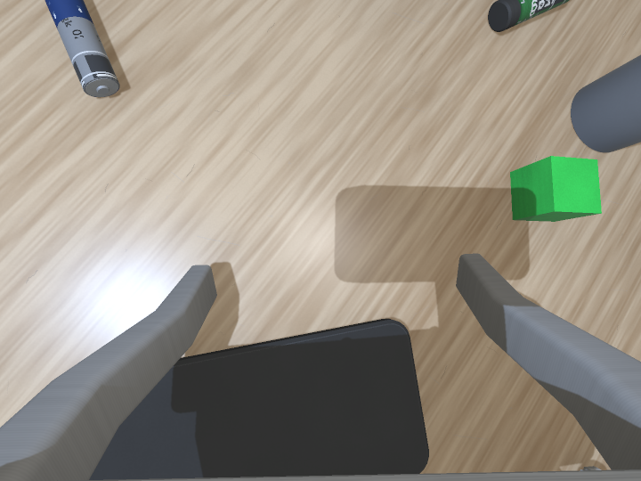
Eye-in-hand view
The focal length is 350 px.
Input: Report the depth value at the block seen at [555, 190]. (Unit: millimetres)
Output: Depth: 167 mm.
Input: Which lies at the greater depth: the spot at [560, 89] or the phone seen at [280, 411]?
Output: The spot at [560, 89] is further away.
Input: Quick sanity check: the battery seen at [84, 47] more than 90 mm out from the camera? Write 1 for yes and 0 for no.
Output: 1
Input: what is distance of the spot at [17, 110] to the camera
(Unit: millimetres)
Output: 150 mm from the camera.
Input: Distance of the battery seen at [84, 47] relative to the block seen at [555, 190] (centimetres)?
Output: Looks like 21.9 cm.
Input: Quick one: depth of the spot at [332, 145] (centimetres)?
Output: Looks like 17.6 cm.
